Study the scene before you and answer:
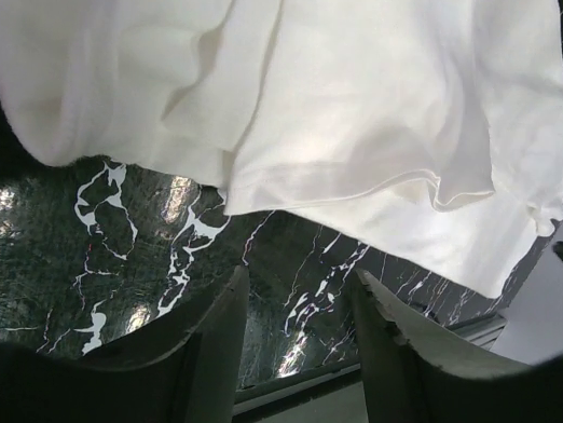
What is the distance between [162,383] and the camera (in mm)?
65

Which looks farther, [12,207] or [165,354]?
[12,207]

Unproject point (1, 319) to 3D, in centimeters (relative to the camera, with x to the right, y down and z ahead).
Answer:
(-10.9, 4.2, 16.7)

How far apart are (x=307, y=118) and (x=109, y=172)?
3.49 inches

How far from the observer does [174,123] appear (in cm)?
16.2

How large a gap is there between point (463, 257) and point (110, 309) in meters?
0.375

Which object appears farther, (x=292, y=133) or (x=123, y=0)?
(x=292, y=133)

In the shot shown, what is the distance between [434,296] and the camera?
0.465 metres

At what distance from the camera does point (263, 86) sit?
168mm

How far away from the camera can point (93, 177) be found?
163 millimetres

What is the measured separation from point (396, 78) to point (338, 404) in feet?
1.134

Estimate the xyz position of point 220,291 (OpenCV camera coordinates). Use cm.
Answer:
(-1.6, 2.2, 11.3)

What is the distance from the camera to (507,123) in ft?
1.153

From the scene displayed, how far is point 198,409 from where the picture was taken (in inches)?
3.39

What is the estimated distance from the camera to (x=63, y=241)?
0.549 feet

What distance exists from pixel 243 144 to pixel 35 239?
87 millimetres

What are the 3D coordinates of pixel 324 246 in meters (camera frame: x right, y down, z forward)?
(0.029, 0.023, 0.281)

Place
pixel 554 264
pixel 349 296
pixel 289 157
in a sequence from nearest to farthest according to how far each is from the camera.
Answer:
pixel 289 157
pixel 349 296
pixel 554 264

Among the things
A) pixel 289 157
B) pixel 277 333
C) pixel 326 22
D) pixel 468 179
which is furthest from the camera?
pixel 277 333

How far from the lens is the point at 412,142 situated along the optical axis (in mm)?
245

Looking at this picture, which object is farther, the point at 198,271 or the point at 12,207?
the point at 198,271

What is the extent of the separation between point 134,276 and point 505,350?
850 millimetres

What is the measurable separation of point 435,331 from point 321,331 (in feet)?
0.858
